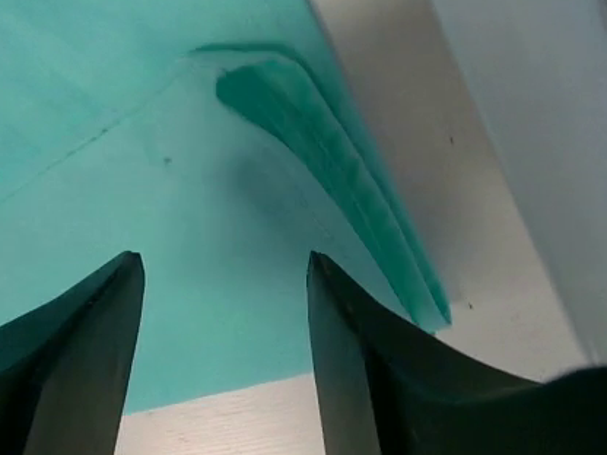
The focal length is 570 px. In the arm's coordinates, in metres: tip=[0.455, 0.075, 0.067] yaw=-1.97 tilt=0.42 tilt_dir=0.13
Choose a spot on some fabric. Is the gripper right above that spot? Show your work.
Fabric: at (3, 117)
Spot straight below the gripper: (264, 176)
Error right in the image ≈ -0.095 m
Error up in the image ≈ 0.014 m
Image right, in the arm's axes = (cos(yaw), sin(yaw)) = (cos(-1.97), sin(-1.97)) = (-0.389, -0.921)
Image up, in the arm's axes = (-sin(yaw), cos(yaw)) = (0.921, -0.389)
Move = error right × image right + error up × image up = -0.095 × (-0.389, -0.921) + 0.014 × (0.921, -0.389) = (0.050, 0.082) m
Target = tip + move = (0.455, 0.075) + (0.050, 0.082) = (0.505, 0.157) m
Distance to move = √(0.050² + 0.082²) = 0.096 m
Lined up (within 0.02 m)? 0.096 ≥ 0.02, so no
